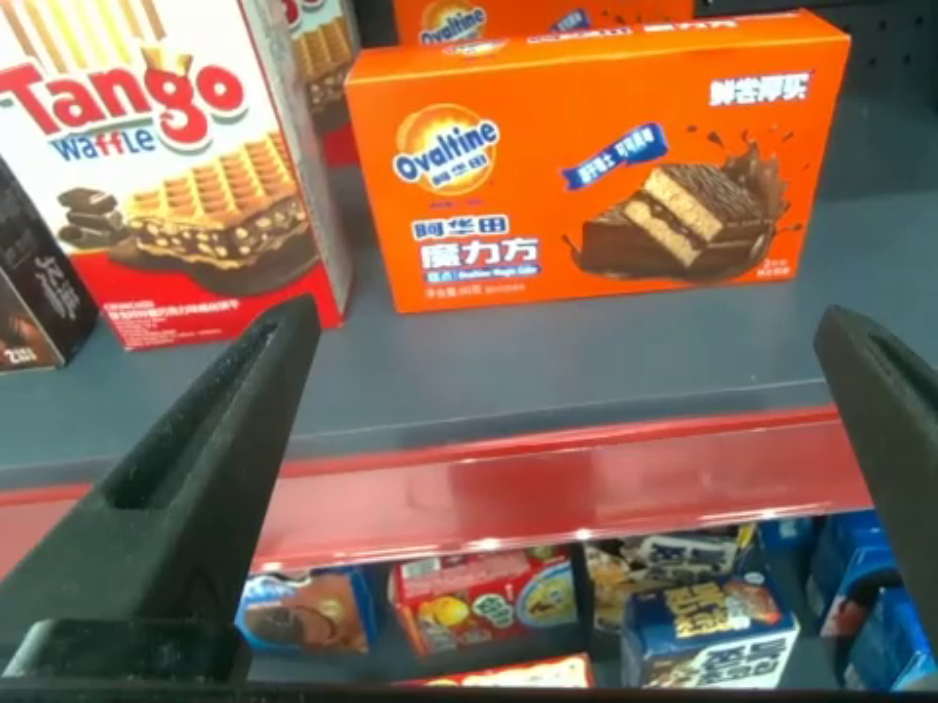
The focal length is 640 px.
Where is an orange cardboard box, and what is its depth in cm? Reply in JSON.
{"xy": [591, 159], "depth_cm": 23.4}
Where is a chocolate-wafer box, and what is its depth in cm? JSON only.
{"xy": [135, 98], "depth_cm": 20.2}
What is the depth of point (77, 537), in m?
0.073
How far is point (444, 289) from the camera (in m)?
0.268
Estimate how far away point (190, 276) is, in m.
0.244
